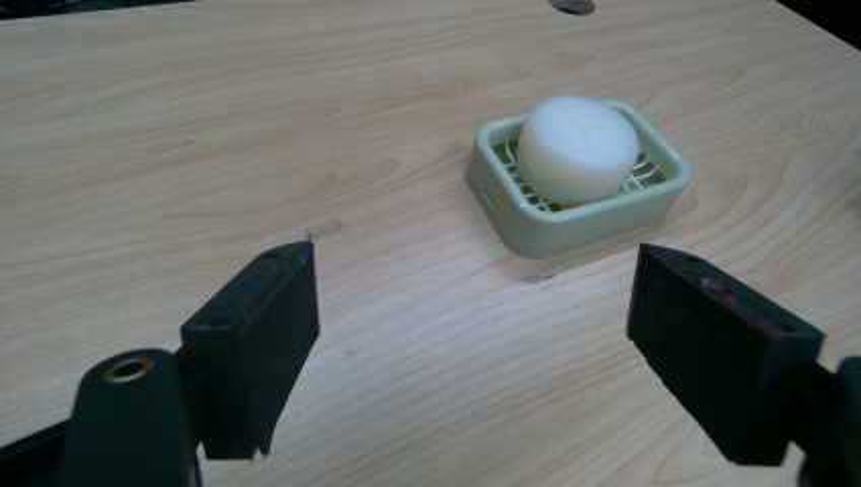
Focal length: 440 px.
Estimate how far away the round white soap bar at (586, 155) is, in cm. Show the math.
True size ~ 6.4 cm
Edge pixels: (520, 133), (631, 170)
Apparent size = sqrt((631 - 520)**2 + (170 - 133)**2) = 117 px
Depth = focal length * true size / apparent size = 440 * 6.4 / 117 = 24.1 cm
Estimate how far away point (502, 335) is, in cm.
22.7
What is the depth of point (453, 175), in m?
0.288
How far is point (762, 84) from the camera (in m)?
0.394
